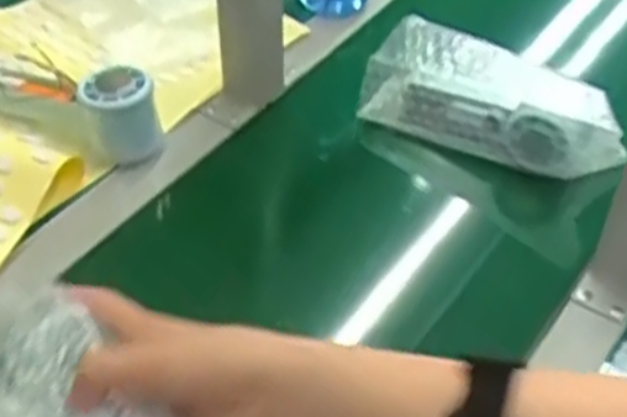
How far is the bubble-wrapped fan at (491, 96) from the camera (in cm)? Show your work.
Endpoints: (367, 62), (626, 152)
Physical size ≈ 21.7 cm
Size in the image = √((626 − 367)² + (152 − 62)²) = 274 px
Focal length ≈ 930 px
Distance from the camera = focal length × physical size ÷ size in the image = 930 × 21.7 ÷ 274 = 73.7 cm
